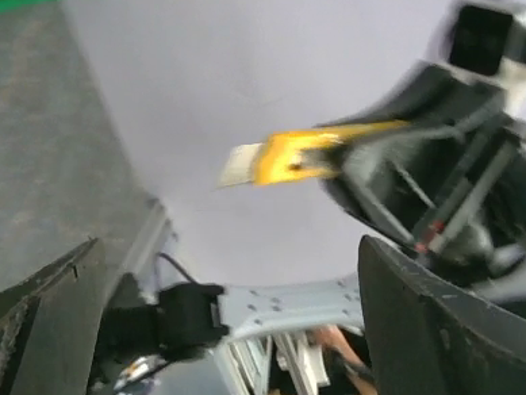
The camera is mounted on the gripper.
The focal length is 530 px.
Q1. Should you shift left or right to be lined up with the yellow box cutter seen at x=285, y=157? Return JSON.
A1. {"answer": "right"}

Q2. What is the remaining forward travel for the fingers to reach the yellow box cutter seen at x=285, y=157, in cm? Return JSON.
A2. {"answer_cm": 6.5}

